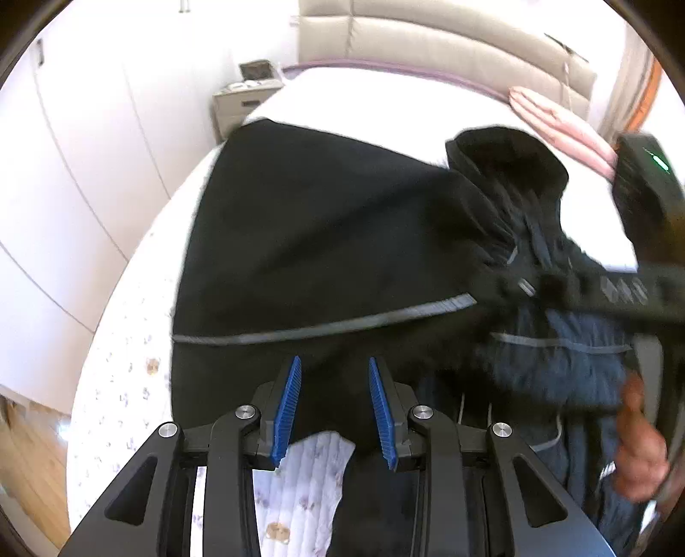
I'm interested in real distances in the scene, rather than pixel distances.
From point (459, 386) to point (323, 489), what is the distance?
141 mm

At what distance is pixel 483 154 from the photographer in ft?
1.254

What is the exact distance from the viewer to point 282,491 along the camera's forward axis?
165 mm

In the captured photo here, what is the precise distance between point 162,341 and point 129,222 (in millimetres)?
1069

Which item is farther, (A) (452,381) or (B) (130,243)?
(B) (130,243)

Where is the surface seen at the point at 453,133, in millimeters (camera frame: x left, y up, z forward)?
(-308, 417, 569)

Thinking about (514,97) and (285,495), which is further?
(514,97)

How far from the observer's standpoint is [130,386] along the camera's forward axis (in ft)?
0.663

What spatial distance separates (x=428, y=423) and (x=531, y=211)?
45.2cm

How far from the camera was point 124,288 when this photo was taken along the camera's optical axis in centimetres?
26.8

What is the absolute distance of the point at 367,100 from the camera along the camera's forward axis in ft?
2.223

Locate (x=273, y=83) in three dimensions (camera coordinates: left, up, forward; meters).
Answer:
(0.396, 1.246, 1.198)

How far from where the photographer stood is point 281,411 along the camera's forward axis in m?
0.079

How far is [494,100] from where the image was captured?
3.426ft

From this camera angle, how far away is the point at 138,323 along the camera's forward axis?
24.2cm

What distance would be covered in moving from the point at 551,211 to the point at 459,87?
4.143 feet

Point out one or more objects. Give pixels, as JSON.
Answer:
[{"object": "folded pink blanket", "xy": [561, 128]}, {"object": "padded beige headboard", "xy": [450, 47]}]

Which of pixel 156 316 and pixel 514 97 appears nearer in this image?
pixel 156 316
